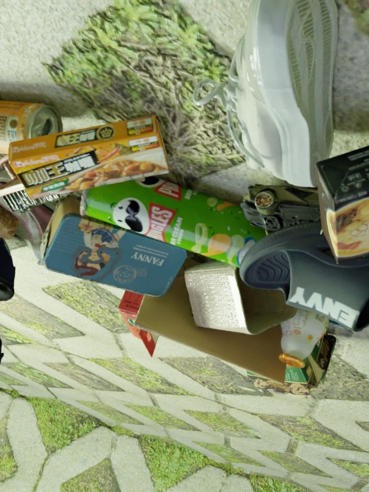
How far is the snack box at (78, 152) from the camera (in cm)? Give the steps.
Edge pixels: (11, 172), (163, 144)
Physical size ≈ 16.0 cm
Size in the image = √((163 - 11)² + (172 - 144)²) = 155 px
Focal length ≈ 720 px
Distance from the camera = focal length · physical size / size in the image = 720 · 16.0 / 155 = 74.3 cm
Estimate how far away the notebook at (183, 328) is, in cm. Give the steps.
Edge pixels: (138, 308), (285, 365)
Physical size ≈ 21.2 cm
Size in the image = √((285 - 138)² + (365 - 308)²) = 158 px
Distance from the camera = focal length · physical size / size in the image = 720 · 21.2 / 158 = 96.6 cm
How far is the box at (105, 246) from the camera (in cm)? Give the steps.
Edge pixels: (47, 227), (171, 286)
Physical size ≈ 17.2 cm
Size in the image = √((171 - 47)² + (286 - 227)²) = 137 px
Distance from the camera = focal length · physical size / size in the image = 720 · 17.2 / 137 = 90.4 cm
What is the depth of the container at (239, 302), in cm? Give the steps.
Edge pixels: (187, 294), (296, 309)
Physical size ≈ 13.8 cm
Size in the image = √((296 - 187)² + (309 - 294)²) = 110 px
Distance from the camera = focal length · physical size / size in the image = 720 · 13.8 / 110 = 90.3 cm
